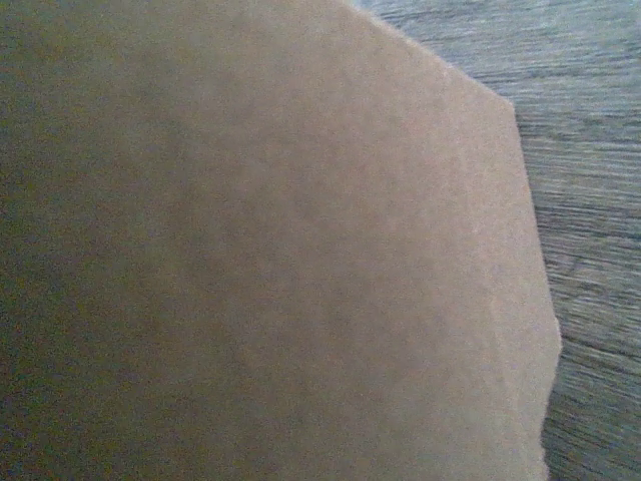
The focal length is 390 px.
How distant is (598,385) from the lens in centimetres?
7.0

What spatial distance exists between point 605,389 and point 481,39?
0.227 ft

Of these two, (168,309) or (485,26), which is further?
(485,26)

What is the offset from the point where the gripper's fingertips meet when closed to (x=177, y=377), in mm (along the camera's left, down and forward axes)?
(7, -29, -80)

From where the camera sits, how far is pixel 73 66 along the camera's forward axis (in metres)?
0.015

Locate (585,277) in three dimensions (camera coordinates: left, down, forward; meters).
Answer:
(-0.048, 0.007, 0.070)

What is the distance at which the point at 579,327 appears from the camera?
0.234ft

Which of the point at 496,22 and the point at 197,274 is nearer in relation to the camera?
the point at 197,274

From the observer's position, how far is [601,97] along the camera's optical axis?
0.065 meters

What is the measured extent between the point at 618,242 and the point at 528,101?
0.029 metres

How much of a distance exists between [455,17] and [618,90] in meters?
0.033

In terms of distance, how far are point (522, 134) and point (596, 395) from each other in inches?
1.97

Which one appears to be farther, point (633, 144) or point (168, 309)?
point (633, 144)

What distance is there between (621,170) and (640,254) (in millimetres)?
14

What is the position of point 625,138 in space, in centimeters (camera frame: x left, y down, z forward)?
(-5.1, -1.7, 6.4)

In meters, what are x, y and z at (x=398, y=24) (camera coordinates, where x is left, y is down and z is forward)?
(-0.018, -0.048, 0.086)

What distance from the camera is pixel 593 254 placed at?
0.225ft

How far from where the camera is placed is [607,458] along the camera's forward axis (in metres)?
0.071

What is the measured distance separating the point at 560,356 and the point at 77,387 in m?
0.082

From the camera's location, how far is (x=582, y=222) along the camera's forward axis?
6.9 cm

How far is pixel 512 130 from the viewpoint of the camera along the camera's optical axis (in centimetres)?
6.4

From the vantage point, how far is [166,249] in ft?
0.052

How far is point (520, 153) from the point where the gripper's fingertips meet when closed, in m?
0.066
